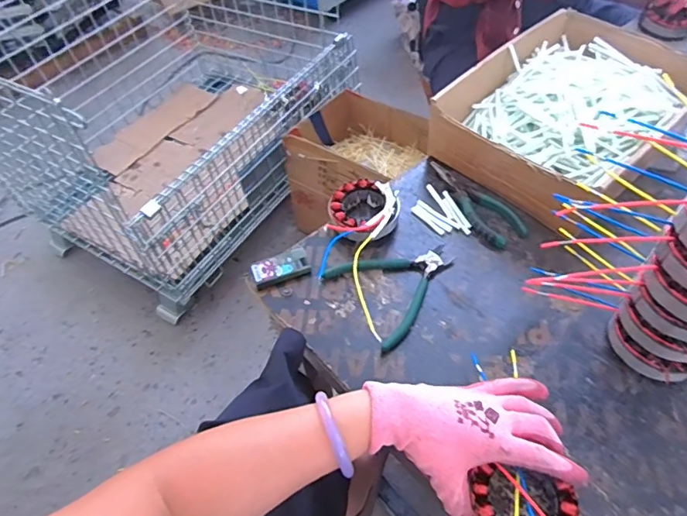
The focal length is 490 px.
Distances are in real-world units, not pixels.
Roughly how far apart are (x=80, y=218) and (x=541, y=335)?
109.8 centimetres

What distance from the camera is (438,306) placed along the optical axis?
1.783ft

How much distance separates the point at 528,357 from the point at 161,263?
2.618 feet

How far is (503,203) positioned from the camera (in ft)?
2.08

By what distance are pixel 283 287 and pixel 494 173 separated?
299 millimetres

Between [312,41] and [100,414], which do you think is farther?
[312,41]

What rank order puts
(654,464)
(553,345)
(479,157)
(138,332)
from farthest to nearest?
(138,332)
(479,157)
(553,345)
(654,464)

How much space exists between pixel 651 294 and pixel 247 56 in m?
1.61

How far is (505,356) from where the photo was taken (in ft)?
1.65

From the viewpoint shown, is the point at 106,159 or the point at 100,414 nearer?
the point at 100,414

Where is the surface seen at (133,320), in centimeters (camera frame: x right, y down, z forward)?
(-53.4, 15.8, 123.9)

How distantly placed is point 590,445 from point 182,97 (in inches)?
60.44

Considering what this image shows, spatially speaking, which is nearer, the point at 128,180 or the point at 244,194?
the point at 244,194

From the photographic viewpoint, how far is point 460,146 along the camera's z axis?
629 mm

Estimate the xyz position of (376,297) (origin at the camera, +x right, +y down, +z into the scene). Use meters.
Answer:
(0.037, 0.045, 0.556)

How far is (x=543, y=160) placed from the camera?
64.5cm

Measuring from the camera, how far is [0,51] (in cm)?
123.7

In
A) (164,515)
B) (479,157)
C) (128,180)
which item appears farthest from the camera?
(128,180)

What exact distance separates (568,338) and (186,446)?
1.273 feet

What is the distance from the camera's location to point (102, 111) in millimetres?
1430

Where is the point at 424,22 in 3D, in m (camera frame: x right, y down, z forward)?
(0.179, -0.520, 1.080)

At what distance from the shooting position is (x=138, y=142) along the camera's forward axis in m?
1.49

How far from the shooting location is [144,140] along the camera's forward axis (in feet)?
4.85
